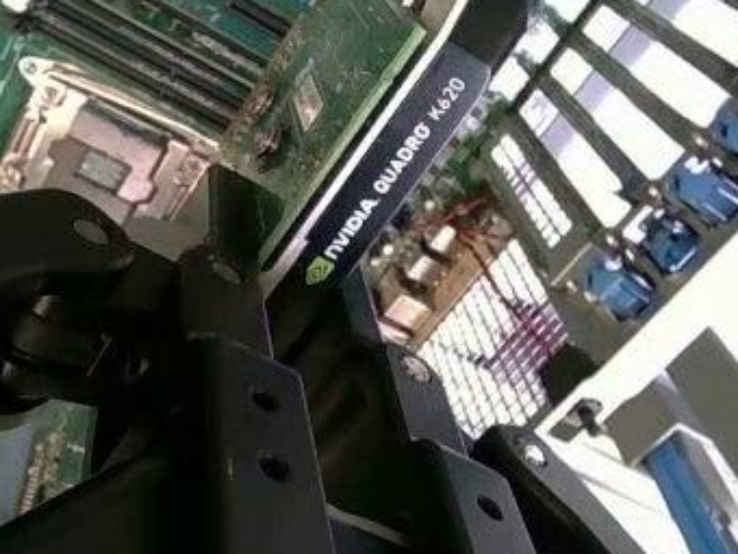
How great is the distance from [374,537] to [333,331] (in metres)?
0.05

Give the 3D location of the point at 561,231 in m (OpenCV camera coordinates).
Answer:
(0.067, -0.016, 0.318)

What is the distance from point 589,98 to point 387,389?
0.25 m

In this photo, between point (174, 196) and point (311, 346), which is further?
point (174, 196)

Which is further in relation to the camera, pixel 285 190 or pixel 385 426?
pixel 285 190

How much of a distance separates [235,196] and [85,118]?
25.1cm

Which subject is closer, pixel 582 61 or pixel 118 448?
pixel 118 448

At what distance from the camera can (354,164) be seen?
12.5cm

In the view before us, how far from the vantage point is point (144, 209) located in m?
0.38

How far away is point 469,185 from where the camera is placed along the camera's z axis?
0.40 metres

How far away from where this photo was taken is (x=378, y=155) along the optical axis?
0.12 metres

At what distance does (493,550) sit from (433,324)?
0.31 meters

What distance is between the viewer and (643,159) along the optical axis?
0.30 metres

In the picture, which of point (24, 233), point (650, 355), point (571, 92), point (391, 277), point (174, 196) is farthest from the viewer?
point (391, 277)

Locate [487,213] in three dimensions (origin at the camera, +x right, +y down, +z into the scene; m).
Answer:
(0.051, -0.028, 0.391)

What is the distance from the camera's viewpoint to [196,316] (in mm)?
104

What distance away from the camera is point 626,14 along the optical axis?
13.61 inches

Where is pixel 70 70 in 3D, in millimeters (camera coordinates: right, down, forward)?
(-125, -87, 346)

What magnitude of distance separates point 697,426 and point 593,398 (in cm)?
22.4

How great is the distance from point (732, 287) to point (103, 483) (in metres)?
0.23

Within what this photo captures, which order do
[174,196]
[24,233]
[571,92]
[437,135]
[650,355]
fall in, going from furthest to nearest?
[174,196] > [571,92] > [650,355] > [437,135] > [24,233]

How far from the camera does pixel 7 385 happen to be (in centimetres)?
10.0

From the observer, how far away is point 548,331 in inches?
12.86
